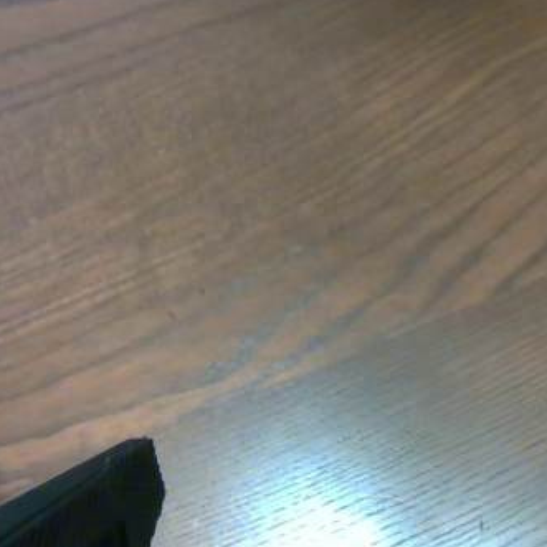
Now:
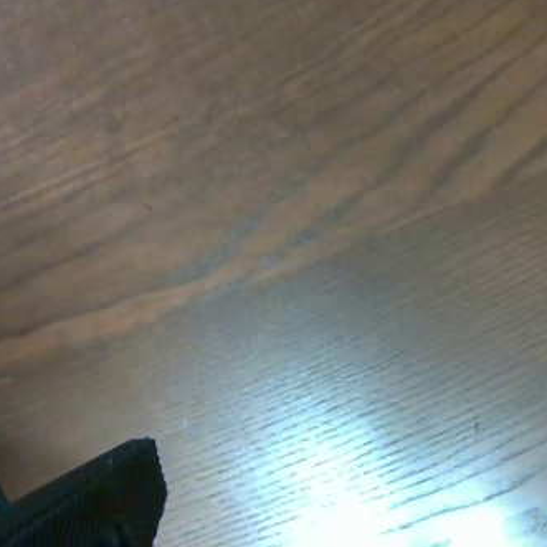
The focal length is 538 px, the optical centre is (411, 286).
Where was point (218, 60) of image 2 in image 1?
[241, 184]
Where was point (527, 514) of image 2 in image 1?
out of view
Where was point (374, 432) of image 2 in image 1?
[381, 531]
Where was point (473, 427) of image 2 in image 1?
[478, 526]
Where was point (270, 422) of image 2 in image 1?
[279, 522]
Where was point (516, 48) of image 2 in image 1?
[509, 171]
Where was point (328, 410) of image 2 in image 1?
[336, 510]
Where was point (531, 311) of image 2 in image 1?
[531, 411]
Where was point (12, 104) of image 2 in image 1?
[54, 224]
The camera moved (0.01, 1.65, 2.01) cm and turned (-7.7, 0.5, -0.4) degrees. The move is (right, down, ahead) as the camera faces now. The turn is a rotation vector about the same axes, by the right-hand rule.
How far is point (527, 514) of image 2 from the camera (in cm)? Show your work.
Same point in image 1: out of view, so can't triangulate
Depth by eye ≈ 31.3 cm
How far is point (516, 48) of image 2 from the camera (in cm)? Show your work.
Same point in image 1: (509, 171)
Lens distortion: small
With the camera's turn undone = (509, 171) rotated by (7.7, -0.5, 0.4) degrees = (509, 94)
Parallax in y = 94 - 48 = 46 px
Pixels from centre = 94 - 286 = -192 px
Depth = (focal length * move down - pixels from centre * move ahead) / parallax = (538 * 1.65 - (-192) * 2.01) / 46 = (887.7 - (-385.92)) / 46 = 1273.62 / 46 = 27.7 cm
